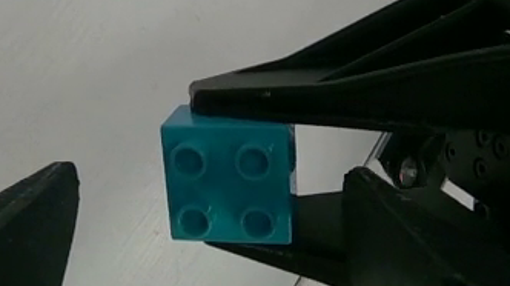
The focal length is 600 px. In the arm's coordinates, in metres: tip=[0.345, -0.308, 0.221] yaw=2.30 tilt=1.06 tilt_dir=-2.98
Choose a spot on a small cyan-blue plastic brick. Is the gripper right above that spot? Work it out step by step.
Small cyan-blue plastic brick: at (229, 180)
Spot straight below the gripper: (205, 177)
Error right in the image ≈ 0.001 m
Error up in the image ≈ 0.000 m
Image right, in the arm's axes = (cos(yaw), sin(yaw)) = (cos(2.30), sin(2.30)) = (-0.666, 0.746)
Image up, in the arm's axes = (-sin(yaw), cos(yaw)) = (-0.746, -0.666)
Move = error right × image right + error up × image up = 0.001 × (-0.666, 0.746) + 0.000 × (-0.746, -0.666) = (-0.001, 0.001) m
Target = tip + move = (0.345, -0.308) + (-0.001, 0.001) = (0.344, -0.307) m
Length of the move = √((-0.001)² + 0.001²) = 0.001 m
Lined up (within 0.02 m)? 0.001 < 0.02, so yes
